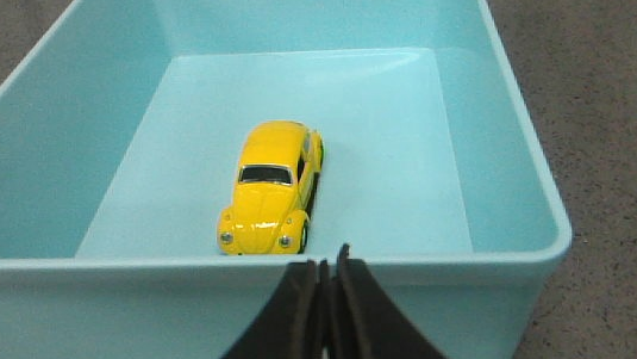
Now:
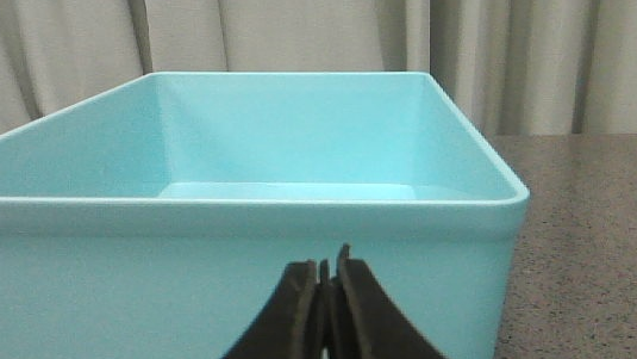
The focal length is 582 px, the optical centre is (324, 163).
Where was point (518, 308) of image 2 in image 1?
hidden
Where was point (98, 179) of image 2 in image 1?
[95, 100]
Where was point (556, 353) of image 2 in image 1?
[577, 290]
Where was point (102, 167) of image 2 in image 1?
[97, 84]
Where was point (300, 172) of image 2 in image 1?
[310, 38]
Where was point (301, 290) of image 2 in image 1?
on the gripper
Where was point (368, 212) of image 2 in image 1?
[392, 267]
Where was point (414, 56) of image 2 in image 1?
out of view
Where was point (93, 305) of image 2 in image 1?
[119, 331]
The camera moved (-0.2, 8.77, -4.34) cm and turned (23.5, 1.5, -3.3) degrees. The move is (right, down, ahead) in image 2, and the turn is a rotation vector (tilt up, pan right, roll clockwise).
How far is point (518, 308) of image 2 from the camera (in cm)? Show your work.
Match in image 1: hidden, so can't triangulate
Depth by eye: about 32.5 cm
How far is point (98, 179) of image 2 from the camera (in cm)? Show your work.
Match in image 1: (95, 100)
Lens distortion: small
Without the rotation = (95, 100) rotated by (-23.5, -1.5, 3.3) degrees = (65, 330)
Parallax in y = 330 - 179 = 151 px
Pixels from centre = 330 - 163 = 167 px
Depth = (focal length * move down - pixels from centre * move ahead) / parallax = (582 * 8.77 - 167 * (-4.34)) / 151 = (5104.14 - (-724.78)) / 151 = 5828.92 / 151 = 38.6 cm
